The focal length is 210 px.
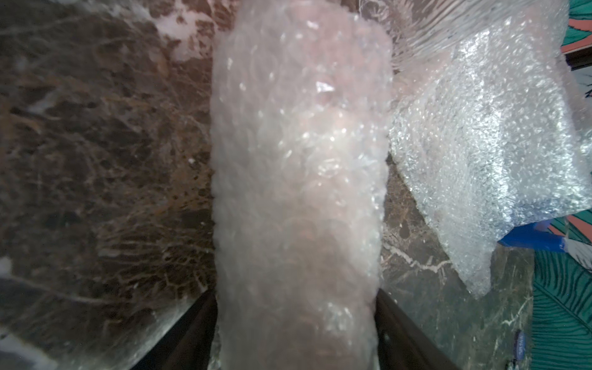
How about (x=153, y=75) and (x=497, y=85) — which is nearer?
(x=153, y=75)

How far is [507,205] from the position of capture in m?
0.29

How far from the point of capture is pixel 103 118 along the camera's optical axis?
0.279ft

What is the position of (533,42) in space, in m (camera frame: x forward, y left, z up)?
(0.209, -0.232, 0.130)

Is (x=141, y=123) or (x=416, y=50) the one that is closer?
(x=141, y=123)

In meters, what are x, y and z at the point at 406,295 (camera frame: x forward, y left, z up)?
(0.207, -0.105, -0.099)

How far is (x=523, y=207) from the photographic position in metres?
0.28

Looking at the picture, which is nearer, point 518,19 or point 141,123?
point 141,123

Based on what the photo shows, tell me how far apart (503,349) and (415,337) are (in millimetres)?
481

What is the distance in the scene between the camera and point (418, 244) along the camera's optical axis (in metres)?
0.22

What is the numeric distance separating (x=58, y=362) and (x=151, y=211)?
2.38 inches

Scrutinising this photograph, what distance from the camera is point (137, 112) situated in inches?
3.59

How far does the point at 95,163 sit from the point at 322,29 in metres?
0.10

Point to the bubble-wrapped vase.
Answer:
[298, 193]

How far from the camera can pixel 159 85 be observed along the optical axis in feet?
0.31

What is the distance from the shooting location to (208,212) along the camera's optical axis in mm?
108

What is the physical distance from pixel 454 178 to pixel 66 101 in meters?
0.32

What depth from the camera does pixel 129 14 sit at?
0.291 feet
